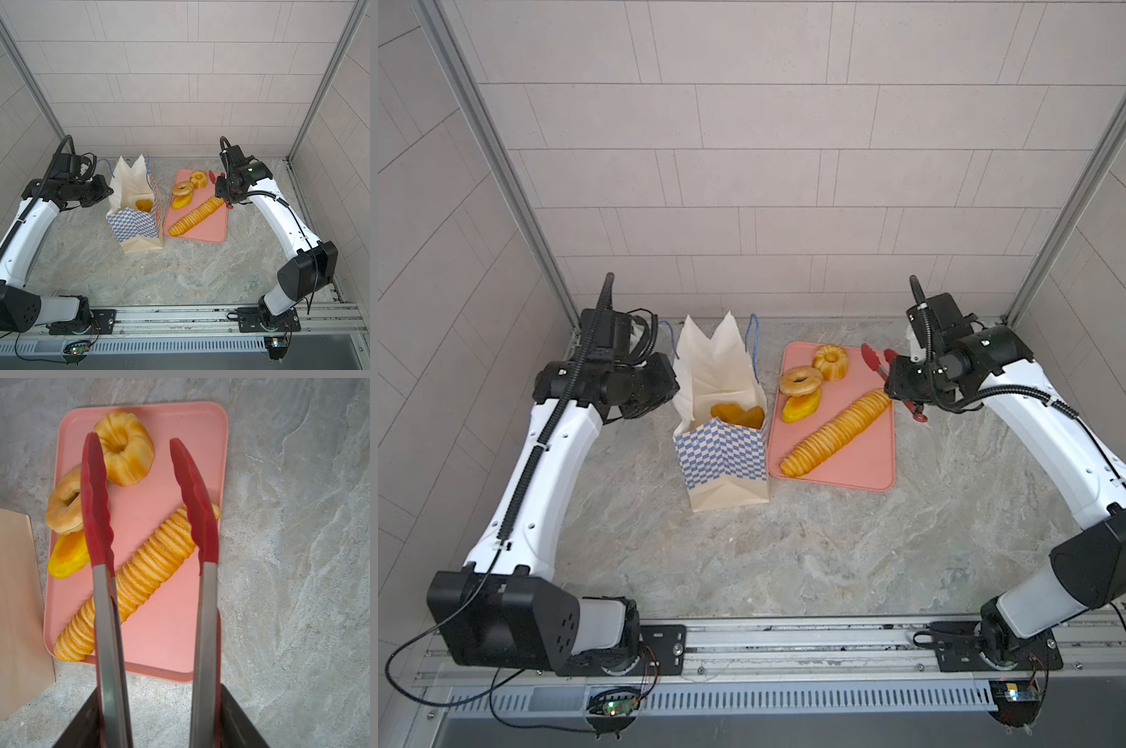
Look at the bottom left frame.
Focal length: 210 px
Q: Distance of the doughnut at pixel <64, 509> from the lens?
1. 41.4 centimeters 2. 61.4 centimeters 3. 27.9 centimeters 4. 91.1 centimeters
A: 3
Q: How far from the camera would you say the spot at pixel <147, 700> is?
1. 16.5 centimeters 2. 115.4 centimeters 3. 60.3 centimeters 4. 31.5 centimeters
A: 4
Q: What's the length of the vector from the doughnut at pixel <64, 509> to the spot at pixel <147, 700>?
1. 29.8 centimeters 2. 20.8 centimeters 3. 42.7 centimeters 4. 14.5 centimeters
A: 1
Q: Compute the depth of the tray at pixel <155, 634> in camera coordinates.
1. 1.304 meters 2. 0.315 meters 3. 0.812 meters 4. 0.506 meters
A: 2
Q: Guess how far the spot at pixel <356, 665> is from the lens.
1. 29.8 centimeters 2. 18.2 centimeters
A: 1
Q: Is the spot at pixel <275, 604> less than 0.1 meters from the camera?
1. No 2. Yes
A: 1
